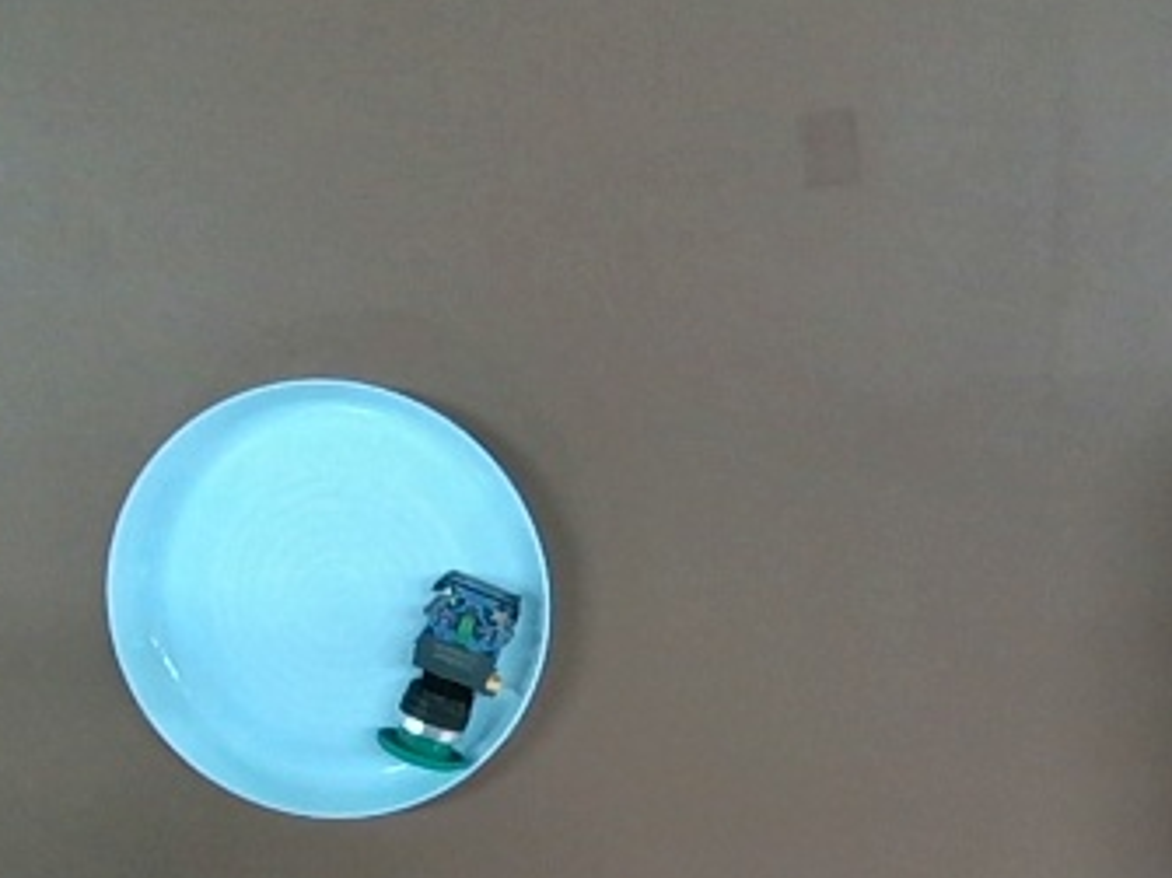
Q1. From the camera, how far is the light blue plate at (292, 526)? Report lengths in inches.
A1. Approximately 22.4 in.

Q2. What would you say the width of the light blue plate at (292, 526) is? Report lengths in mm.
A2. I'd put it at 184 mm.

